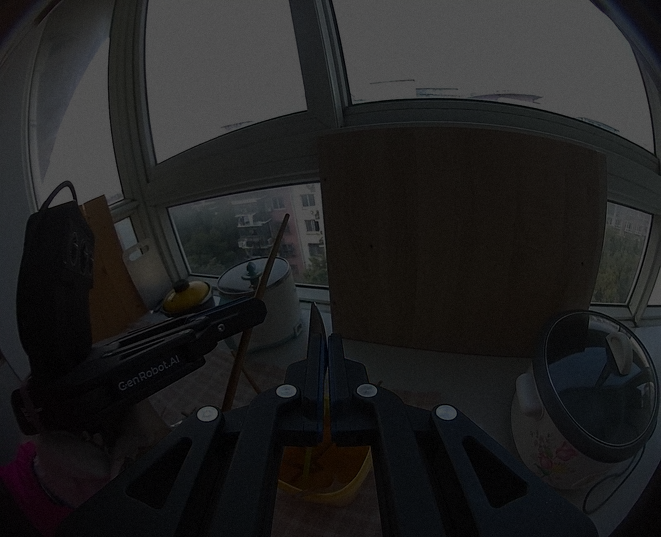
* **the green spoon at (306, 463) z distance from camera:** 28.2cm
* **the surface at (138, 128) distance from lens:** 57.2cm
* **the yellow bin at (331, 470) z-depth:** 28.1cm
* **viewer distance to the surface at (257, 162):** 49.8cm
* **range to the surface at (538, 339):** 24.8cm
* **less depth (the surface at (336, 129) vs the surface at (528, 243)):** the surface at (528, 243)
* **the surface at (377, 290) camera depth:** 46.6cm
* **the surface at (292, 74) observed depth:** 40.8cm
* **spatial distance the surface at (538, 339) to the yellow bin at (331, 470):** 33.9cm
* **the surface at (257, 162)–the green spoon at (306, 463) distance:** 56.3cm
